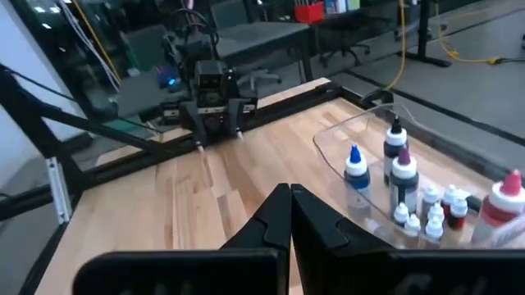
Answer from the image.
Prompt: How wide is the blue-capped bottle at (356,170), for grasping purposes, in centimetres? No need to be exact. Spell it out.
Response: three centimetres

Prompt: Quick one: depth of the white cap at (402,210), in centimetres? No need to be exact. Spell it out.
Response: thirty-four centimetres

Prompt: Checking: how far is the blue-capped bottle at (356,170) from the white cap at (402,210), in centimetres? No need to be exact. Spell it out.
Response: seven centimetres

